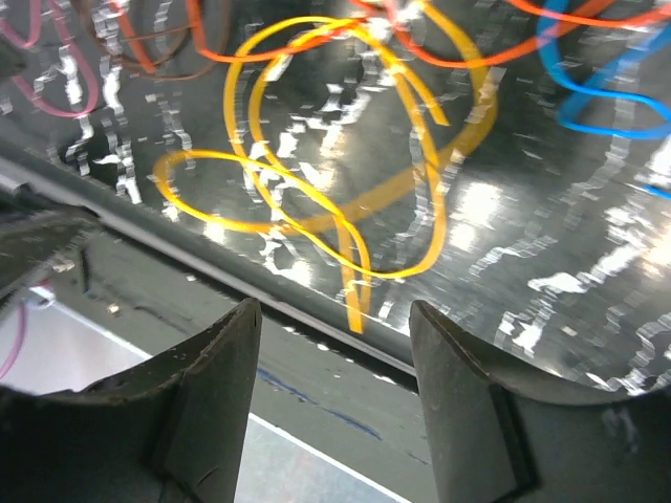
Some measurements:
Is the surface at column 11, row 242 more remote from the camera than the surface at column 297, row 302?
Answer: No
Is the surface at column 472, row 376 more remote from the camera than the surface at column 599, row 359?
Answer: No
Is the surface at column 534, row 309 more remote from the camera than the surface at column 339, row 385?
Answer: No
distance from camera to the surface at column 135, row 69? Answer in mm. Tell me briefly.
Answer: Its depth is about 240 mm.
